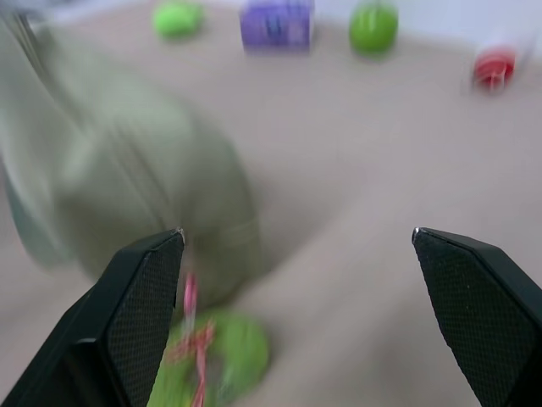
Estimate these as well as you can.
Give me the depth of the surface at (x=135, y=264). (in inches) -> Its depth is about 3 in.
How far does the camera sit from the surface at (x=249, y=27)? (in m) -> 0.55 m or so.
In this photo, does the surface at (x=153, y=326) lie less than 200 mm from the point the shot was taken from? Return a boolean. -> true
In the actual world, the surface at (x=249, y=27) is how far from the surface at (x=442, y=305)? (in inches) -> ~22 in
